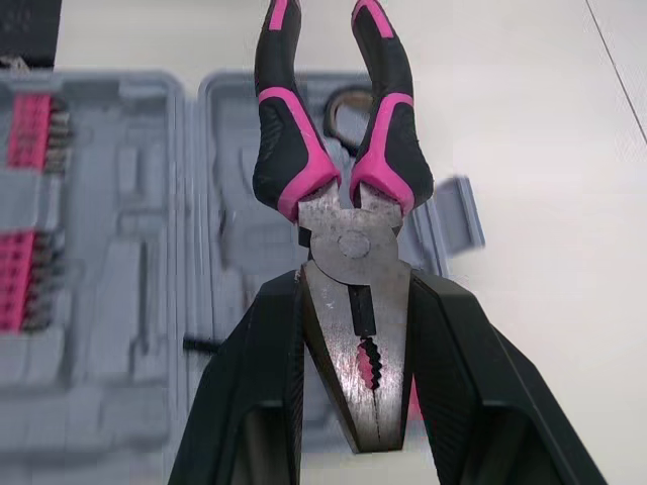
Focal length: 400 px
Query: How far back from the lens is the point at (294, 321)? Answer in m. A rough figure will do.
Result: Estimated at 0.07 m.
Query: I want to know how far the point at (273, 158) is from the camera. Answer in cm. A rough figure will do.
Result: It's roughly 10 cm from the lens.
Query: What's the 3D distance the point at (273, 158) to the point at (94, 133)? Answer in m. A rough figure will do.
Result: Just about 0.16 m.
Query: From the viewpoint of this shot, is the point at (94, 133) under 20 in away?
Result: Yes
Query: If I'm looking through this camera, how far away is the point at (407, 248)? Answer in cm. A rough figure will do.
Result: 21 cm or so.
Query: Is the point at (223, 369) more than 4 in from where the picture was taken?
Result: No
